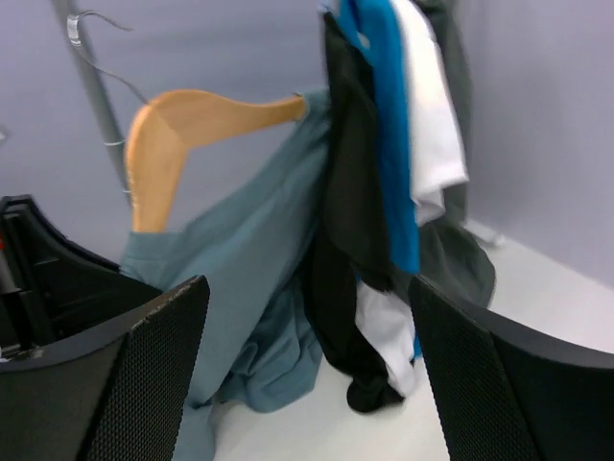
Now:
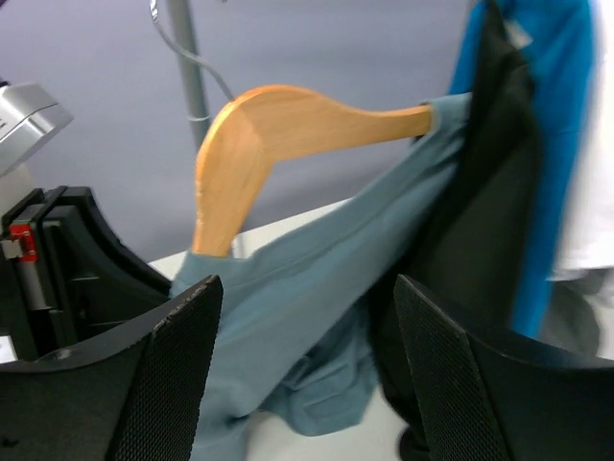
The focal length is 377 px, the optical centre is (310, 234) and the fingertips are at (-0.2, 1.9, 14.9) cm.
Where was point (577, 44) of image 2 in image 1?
[390, 36]
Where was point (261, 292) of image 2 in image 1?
[197, 260]
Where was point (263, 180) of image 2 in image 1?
[182, 164]
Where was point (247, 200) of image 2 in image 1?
[172, 182]
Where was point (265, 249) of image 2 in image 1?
[194, 221]
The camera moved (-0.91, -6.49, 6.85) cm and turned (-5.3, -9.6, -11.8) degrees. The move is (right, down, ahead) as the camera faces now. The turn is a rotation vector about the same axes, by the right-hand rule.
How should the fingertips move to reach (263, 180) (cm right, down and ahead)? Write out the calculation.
Same point in image 1: (182, 164)
Lens distortion: small
With the camera's turn undone = (182, 164) rotated by (5.3, 9.6, 11.8) degrees = (267, 113)
Disparity in y = 113 - 180 = -67 px
Pixels from centre = 113 - 234 = -121 px
Depth = (focal length * move down - pixels from centre * move ahead) / disparity = (377 * (-6.49) - (-121) * 6.85) / (-67) = (-2446.73 - (-828.85)) / (-67) = -1617.88 / (-67) = 24.1 cm
Right of the camera = (x - centre x) * depth / focal length = (263 - 310) * 24.1 / 377 = -3.0 cm
Down from the camera = (y - centre y) * depth / focal length = (180 - 234) * 24.1 / 377 = -3.5 cm
Offset = (right, down, depth) - fingertips = (-3.0, -3.5, 24.1) - (-0.2, 1.9, 14.9) = (-2.8, -5.4, 9.2) cm
Between the fingers? no
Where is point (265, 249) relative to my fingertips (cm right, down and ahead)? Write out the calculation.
Same point in image 1: (194, 221)
Lens distortion: small
With the camera's turn undone = (194, 221) rotated by (5.3, 9.6, 11.8) degrees = (268, 171)
Disparity in y = 171 - 249 = -78 px
Pixels from centre = 171 - 234 = -63 px
Depth = (focal length * move down - pixels from centre * move ahead) / disparity = (377 * (-6.49) - (-63) * 6.85) / (-78) = (-2446.73 - (-431.55)) / (-78) = -2015.18 / (-78) = 25.8 cm
Right of the camera = (x - centre x) * depth / focal length = (265 - 310) * 25.8 / 377 = -3.1 cm
Down from the camera = (y - centre y) * depth / focal length = (249 - 234) * 25.8 / 377 = 1.0 cm
Offset = (right, down, depth) - fingertips = (-3.1, 1.0, 25.8) - (-0.2, 1.9, 14.9) = (-2.9, -0.9, 10.9) cm
Between the fingers? no
